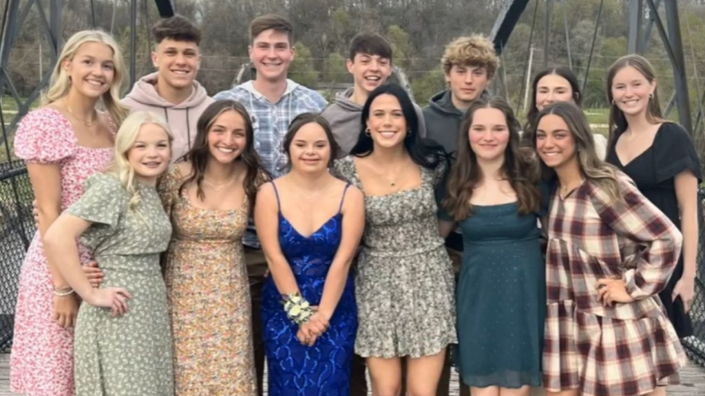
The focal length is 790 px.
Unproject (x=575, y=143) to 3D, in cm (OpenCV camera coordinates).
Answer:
(76, -19, 270)

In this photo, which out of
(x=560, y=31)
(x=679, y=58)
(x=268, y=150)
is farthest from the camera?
(x=560, y=31)

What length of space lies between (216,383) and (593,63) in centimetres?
2958

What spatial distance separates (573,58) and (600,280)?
25.6m

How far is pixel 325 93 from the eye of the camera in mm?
22797

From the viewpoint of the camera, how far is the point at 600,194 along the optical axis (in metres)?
2.64

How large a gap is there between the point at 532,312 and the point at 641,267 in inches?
15.6

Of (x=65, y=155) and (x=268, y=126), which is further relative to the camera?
(x=268, y=126)

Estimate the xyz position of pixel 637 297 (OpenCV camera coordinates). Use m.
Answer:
(0.96, 0.33, 2.64)

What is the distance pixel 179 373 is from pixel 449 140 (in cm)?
136

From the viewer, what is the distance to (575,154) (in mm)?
2713

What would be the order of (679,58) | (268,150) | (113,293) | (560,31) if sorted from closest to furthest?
(113,293), (268,150), (679,58), (560,31)

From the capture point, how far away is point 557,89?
122 inches

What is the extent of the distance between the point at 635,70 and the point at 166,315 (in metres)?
1.89

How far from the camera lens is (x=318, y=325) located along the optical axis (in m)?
2.73

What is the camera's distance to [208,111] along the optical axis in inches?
109

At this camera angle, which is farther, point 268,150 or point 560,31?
point 560,31

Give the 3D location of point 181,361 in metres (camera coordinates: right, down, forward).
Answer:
(-0.59, 0.56, 2.71)

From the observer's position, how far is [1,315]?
5031mm

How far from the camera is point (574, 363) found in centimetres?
272

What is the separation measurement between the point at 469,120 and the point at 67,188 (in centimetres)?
140

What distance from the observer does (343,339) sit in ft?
9.21

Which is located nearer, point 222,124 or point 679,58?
point 222,124
